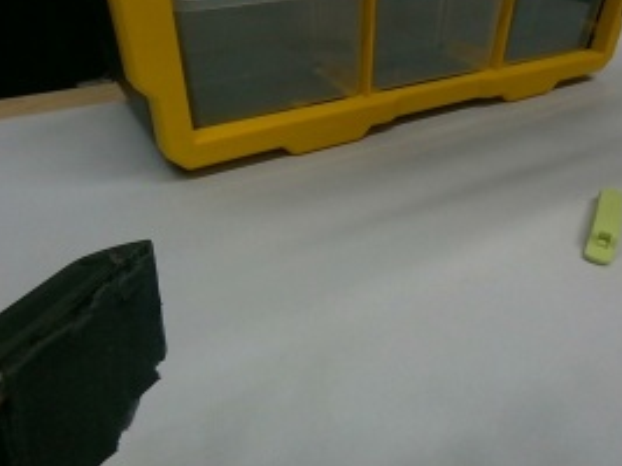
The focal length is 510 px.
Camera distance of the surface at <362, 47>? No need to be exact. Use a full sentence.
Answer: Seen from the camera, the surface at <362, 47> lies at a depth of 13 in.
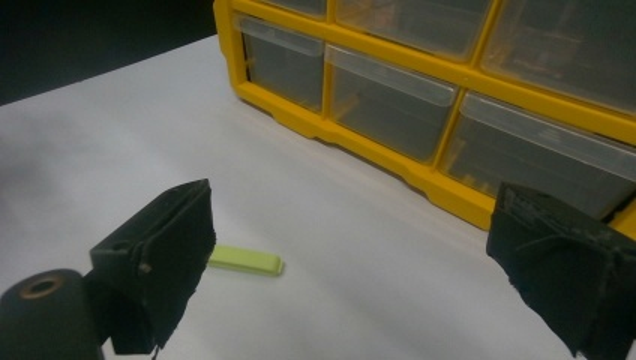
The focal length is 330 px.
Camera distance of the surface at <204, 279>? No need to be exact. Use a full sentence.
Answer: Seen from the camera, the surface at <204, 279> lies at a depth of 9 in.
